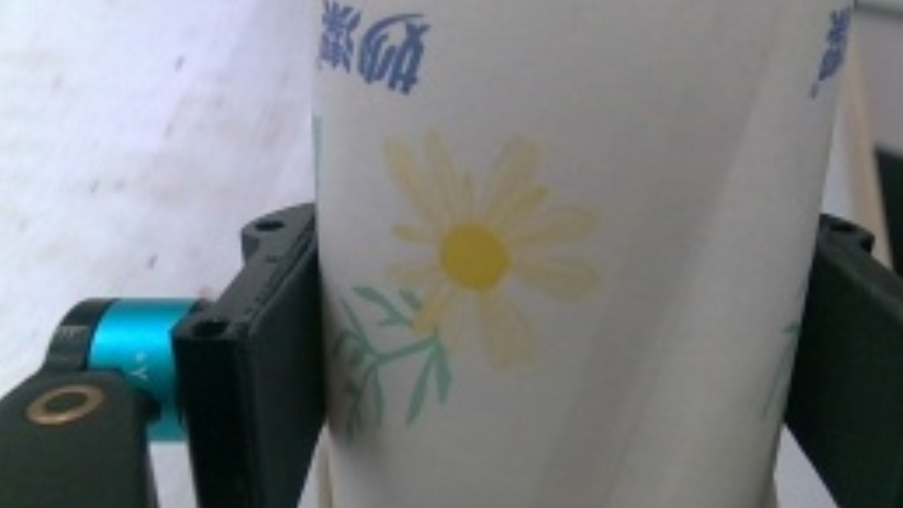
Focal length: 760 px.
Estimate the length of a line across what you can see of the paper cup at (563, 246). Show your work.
True size ≈ 4.3 cm
Edges: (323, 246), (810, 246)
Size in the image = 810 - 323 = 487 px
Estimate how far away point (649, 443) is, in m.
0.064
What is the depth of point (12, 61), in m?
0.228
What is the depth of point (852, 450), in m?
0.072
